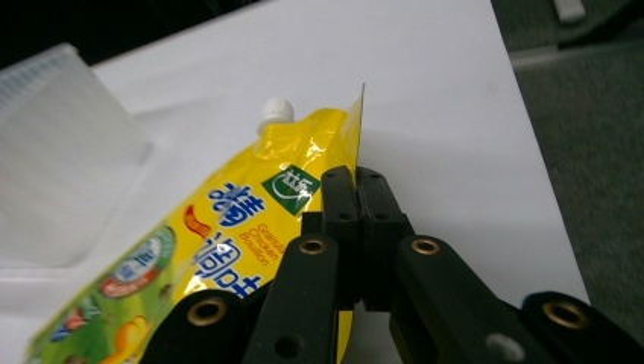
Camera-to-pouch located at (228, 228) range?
The photo places the pouch located at (228, 228) at a depth of 6.2 in.
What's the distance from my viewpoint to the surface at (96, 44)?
Measured from the camera, the surface at (96, 44) is 54.5 in away.
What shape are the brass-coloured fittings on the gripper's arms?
Round, like rings
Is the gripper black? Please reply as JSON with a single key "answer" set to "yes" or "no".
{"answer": "yes"}
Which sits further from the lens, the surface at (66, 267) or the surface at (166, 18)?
Between the surface at (166, 18) and the surface at (66, 267), the greater distance from the camera belongs to the surface at (166, 18).
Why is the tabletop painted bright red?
It isn't red; it's white.
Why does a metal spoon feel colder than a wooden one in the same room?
Metal conducts heat away from your hand faster than wood does.
